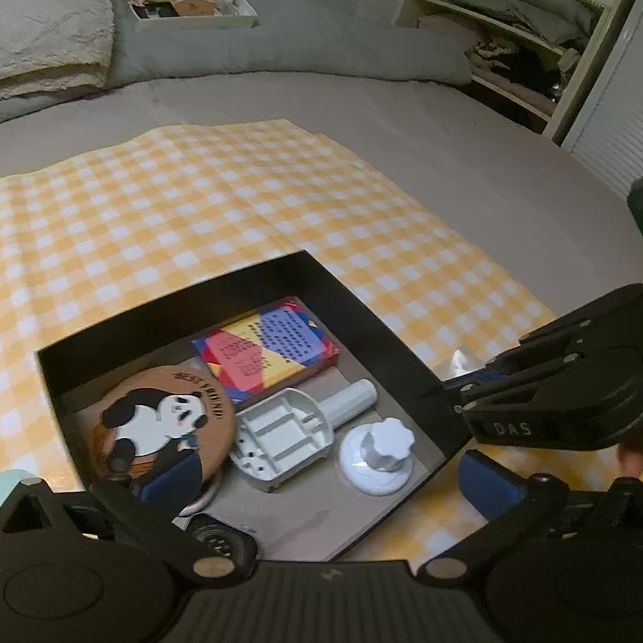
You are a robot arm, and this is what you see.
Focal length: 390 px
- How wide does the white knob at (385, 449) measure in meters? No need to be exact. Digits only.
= 0.03
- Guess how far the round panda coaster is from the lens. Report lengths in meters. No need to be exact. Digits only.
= 0.22
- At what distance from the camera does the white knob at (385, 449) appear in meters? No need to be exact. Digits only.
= 0.23
